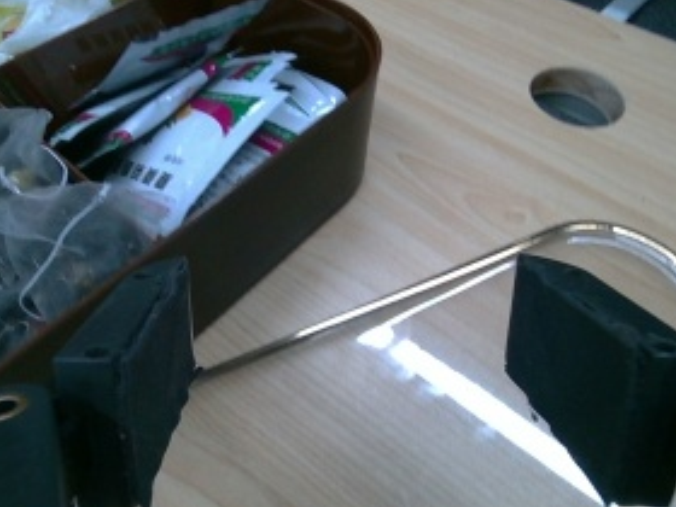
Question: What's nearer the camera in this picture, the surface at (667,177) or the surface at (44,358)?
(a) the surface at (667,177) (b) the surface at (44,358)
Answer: b

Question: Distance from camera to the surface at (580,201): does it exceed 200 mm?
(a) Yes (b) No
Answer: a

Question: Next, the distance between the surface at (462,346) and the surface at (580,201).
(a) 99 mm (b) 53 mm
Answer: a

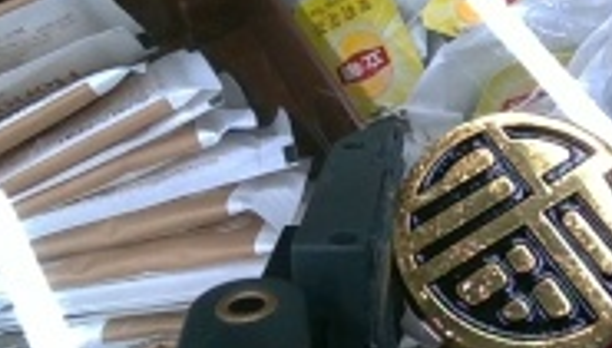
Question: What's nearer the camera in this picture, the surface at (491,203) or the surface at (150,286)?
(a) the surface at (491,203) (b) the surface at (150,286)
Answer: a

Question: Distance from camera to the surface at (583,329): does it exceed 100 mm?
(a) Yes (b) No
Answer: b

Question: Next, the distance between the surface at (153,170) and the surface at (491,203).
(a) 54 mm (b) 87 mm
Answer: b

